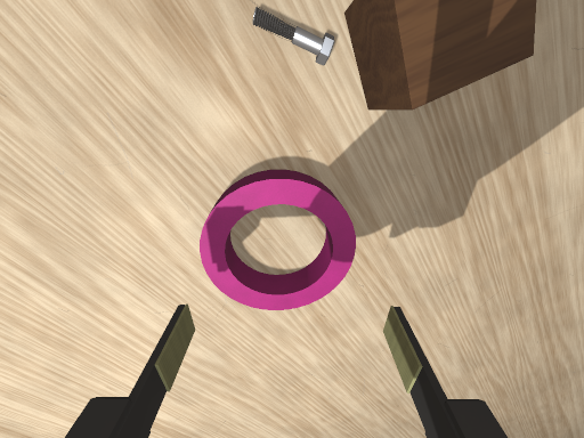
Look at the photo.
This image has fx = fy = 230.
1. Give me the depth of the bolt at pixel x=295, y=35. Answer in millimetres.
118
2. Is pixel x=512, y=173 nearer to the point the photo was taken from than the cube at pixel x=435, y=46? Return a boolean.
False
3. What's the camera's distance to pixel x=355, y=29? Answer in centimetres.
11.9
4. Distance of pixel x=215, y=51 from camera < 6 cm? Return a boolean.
False
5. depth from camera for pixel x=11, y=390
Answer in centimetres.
23.6
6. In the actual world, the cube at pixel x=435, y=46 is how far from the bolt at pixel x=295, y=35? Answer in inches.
2.6
